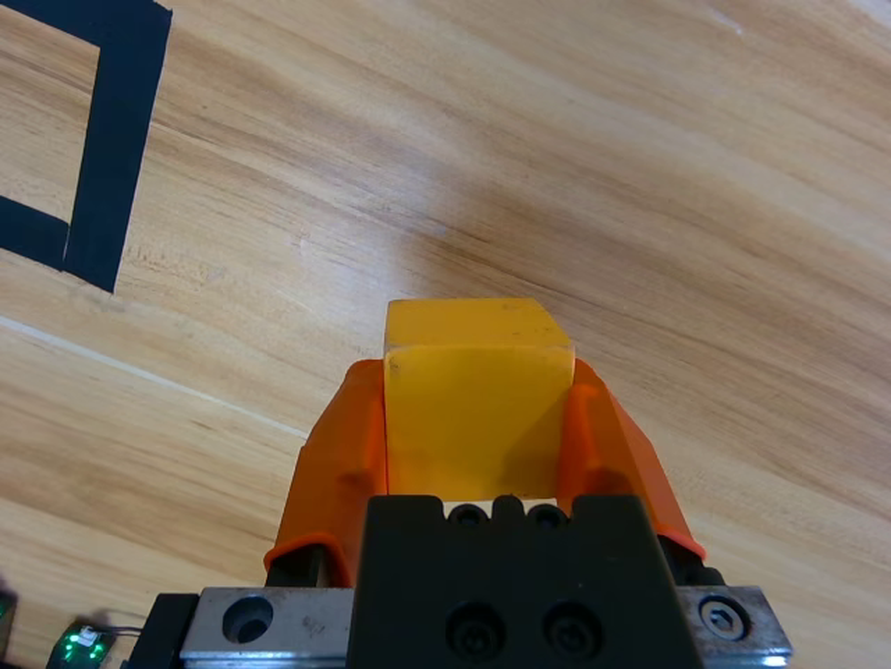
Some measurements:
**please estimate depth for the yellow cube at pixel 478,370**
0.121 m.

**I need the width of the yellow cube at pixel 478,370.**
0.041 m.

